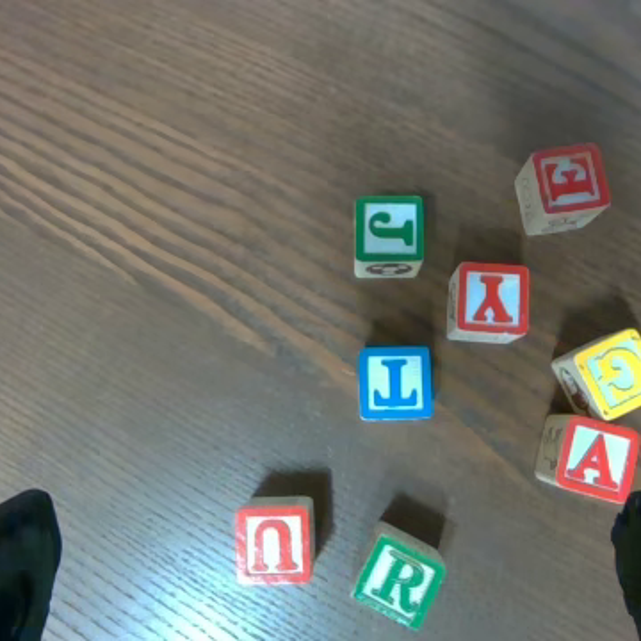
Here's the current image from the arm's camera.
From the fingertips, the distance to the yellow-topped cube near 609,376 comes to 0.185 m.
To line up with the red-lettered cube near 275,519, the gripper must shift left.
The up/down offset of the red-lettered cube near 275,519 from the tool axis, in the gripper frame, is 0.104 m down.
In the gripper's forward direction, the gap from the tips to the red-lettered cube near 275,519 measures 0.105 m.
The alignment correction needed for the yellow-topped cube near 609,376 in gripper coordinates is 0.116 m right and 0.053 m down.
